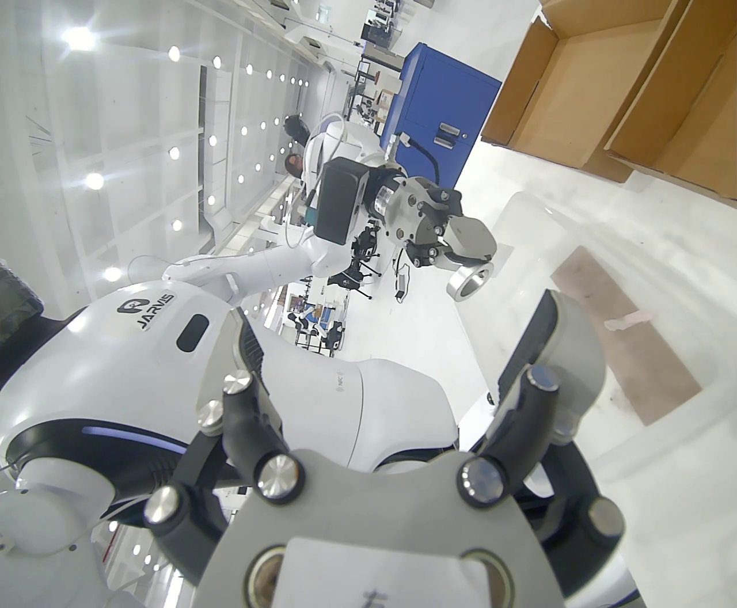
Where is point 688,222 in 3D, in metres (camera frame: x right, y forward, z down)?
(0.301, 0.255, -0.068)

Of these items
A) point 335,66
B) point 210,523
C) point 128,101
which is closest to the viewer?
point 210,523

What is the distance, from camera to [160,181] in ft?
12.324

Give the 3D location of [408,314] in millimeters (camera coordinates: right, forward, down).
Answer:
(281, 2636, 211)

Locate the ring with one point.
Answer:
(469, 282)

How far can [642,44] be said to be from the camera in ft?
1.063

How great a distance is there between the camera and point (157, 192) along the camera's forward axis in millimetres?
3757

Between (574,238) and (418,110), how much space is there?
1.200m

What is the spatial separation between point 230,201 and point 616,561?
21.903ft

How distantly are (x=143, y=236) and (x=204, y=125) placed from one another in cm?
212.6

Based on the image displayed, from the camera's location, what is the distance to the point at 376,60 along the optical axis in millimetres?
3993

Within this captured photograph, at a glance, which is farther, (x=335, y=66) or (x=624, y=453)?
(x=335, y=66)

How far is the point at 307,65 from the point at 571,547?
308.03 inches

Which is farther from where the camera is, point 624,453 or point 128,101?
point 128,101

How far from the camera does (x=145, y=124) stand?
3221mm

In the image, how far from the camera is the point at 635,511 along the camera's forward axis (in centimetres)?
23.4

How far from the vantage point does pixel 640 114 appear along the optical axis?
26.0cm

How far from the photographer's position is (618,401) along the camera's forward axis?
0.278m
